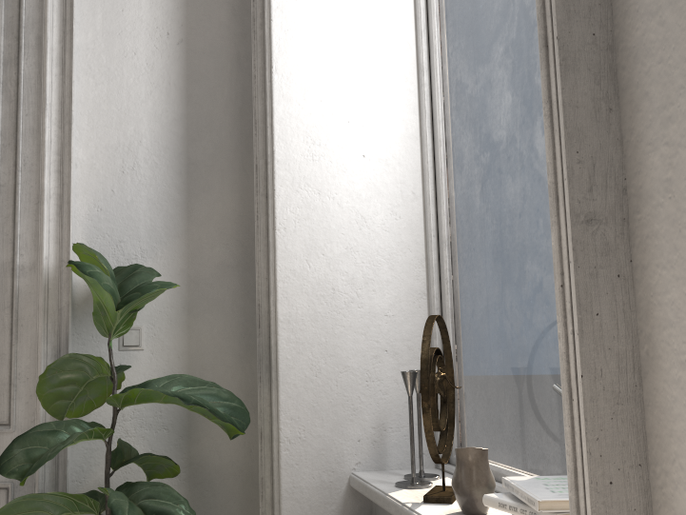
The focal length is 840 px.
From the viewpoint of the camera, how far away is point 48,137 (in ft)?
8.91

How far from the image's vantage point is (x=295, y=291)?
2.47 metres

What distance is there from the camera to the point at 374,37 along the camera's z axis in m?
2.62

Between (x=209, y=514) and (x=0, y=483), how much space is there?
67 centimetres

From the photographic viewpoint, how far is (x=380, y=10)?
2.63 metres

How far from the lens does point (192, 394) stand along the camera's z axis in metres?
2.33

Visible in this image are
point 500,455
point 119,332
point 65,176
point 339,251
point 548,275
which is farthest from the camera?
point 65,176

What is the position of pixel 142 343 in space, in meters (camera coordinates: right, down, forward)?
(-0.65, 0.28, 2.71)

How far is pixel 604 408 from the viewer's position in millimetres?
593

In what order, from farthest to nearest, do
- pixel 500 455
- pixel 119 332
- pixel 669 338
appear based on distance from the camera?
pixel 119 332
pixel 500 455
pixel 669 338

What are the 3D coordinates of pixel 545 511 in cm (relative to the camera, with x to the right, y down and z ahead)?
(31, 39, 132)

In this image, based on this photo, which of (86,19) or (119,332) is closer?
(119,332)

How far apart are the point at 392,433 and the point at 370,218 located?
2.08ft

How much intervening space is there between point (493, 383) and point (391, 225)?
60 cm

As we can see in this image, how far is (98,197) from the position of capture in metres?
2.74

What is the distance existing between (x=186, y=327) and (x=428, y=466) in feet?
2.92

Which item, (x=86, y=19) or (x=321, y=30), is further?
(x=86, y=19)

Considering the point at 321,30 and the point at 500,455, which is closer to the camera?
the point at 500,455

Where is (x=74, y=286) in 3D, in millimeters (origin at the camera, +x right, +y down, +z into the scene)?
(-869, 93, 2692)

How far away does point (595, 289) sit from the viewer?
23.7 inches

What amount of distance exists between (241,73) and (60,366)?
1.16 meters

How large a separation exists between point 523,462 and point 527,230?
0.54m

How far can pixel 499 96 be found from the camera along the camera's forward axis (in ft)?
6.99
